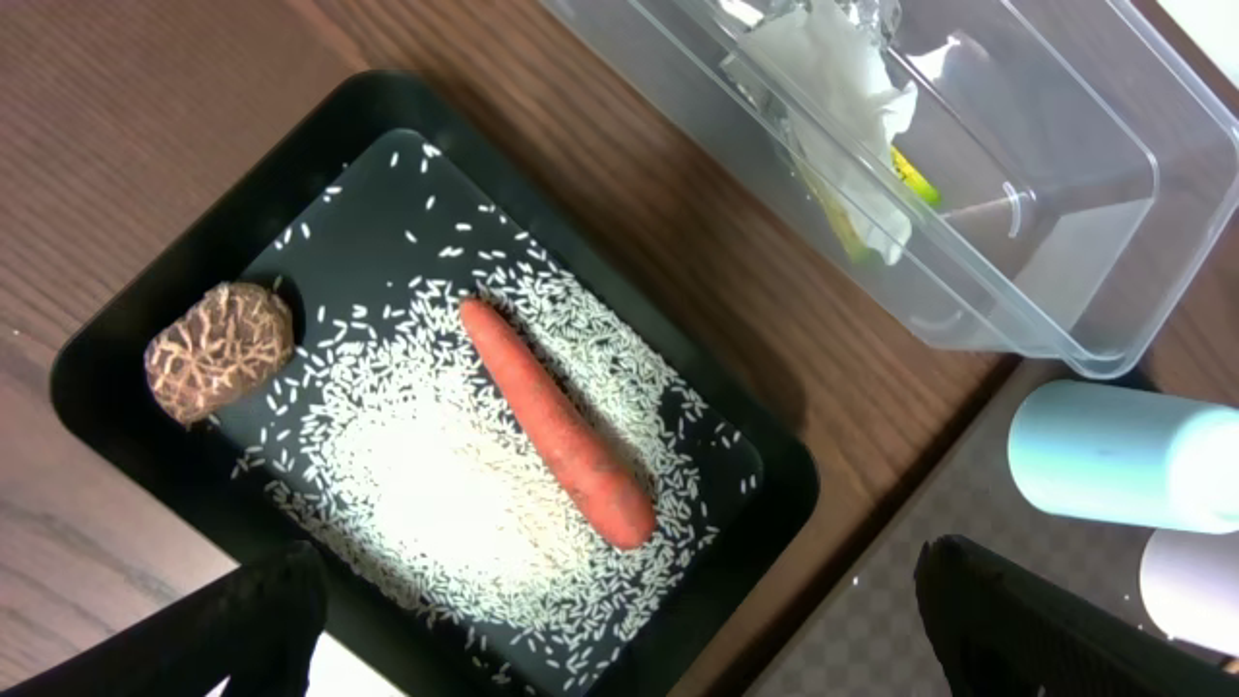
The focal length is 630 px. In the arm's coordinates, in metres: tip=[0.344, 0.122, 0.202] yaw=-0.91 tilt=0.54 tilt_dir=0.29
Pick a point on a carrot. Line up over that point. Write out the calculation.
Carrot: pixel (591, 473)
Where the gripper would land: (528, 441)
Offset right in the picture ≈ 0.027 m
Offset up in the picture ≈ -0.013 m
Picture right, in the arm's axes = (cos(yaw), sin(yaw)) = (cos(-0.91), sin(-0.91)) = (0.614, -0.790)
Picture up, in the arm's axes = (-sin(yaw), cos(yaw)) = (0.790, 0.614)
Move = offset right × picture right + offset up × picture up = 0.027 × (0.614, -0.790) + (-0.013) × (0.790, 0.614) = (0.006, -0.029) m
New position = tip + move = (0.344, 0.122) + (0.006, -0.029) = (0.350, 0.093) m
Length of the move = √(0.006² + (-0.029)²) = 0.030 m
Lined up already (within 0.02 m)? 0.030 ≥ 0.02, so no
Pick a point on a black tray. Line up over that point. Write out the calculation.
Black tray: pixel (175, 461)
Where the gripper would land: (528, 441)
Offset right in the picture ≈ -0.149 m
Offset up in the picture ≈ -0.009 m
Picture right, in the arm's axes = (cos(yaw), sin(yaw)) = (cos(-0.91), sin(-0.91)) = (0.614, -0.790)
Picture up, in the arm's axes = (-sin(yaw), cos(yaw)) = (0.790, 0.614)
Move = offset right × picture right + offset up × picture up = -0.149 × (0.614, -0.790) + (-0.009) × (0.790, 0.614) = (-0.099, 0.112) m
New position = tip + move = (0.344, 0.122) + (-0.099, 0.112) = (0.245, 0.234) m
Length of the move = √((-0.099)² + 0.112²) = 0.149 m
Lined up already (within 0.02 m)? 0.149 ≥ 0.02, so no
